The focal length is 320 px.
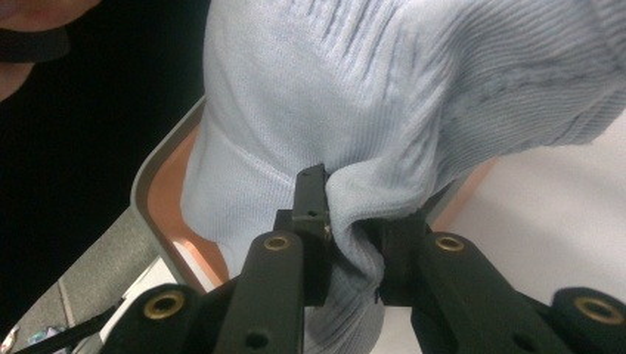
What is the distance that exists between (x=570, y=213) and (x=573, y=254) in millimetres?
26

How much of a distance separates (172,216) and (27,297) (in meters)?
1.359

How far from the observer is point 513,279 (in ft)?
0.634

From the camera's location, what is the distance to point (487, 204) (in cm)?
21.9

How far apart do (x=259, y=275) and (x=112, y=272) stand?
1390 millimetres

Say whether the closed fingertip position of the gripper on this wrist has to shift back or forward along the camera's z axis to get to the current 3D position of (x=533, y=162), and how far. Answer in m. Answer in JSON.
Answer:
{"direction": "forward", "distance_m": 0.106}

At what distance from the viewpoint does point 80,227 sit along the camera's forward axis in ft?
3.658

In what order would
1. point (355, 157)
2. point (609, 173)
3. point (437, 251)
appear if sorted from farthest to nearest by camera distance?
point (609, 173), point (355, 157), point (437, 251)

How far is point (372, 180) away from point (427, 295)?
0.099ft

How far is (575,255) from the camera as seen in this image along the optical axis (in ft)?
0.611

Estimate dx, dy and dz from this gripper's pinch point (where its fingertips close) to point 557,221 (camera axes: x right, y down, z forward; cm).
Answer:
(14.3, 2.2, 8.5)

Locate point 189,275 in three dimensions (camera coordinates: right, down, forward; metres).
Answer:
(-0.075, 0.060, 0.196)

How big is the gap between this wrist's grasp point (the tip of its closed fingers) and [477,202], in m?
0.152

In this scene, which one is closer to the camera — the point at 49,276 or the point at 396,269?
the point at 396,269

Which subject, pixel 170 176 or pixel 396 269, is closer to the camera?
pixel 396 269

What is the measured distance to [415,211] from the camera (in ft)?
0.265

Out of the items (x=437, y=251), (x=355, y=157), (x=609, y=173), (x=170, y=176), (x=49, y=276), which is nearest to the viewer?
(x=437, y=251)

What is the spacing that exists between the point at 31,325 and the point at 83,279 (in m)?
0.250

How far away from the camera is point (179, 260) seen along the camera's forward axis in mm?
205

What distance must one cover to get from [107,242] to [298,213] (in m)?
1.456

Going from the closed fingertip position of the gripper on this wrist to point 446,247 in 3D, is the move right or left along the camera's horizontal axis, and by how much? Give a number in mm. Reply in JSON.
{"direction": "right", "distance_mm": 20}

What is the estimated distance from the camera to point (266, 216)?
0.385 feet

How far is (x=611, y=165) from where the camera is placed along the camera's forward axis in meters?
0.199

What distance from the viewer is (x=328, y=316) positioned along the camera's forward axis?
0.269 ft

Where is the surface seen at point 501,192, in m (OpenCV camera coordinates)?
(0.129, 0.011, 0.218)

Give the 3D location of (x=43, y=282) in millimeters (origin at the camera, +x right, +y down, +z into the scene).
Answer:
(-985, 389, 1167)

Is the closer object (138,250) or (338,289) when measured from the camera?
(338,289)
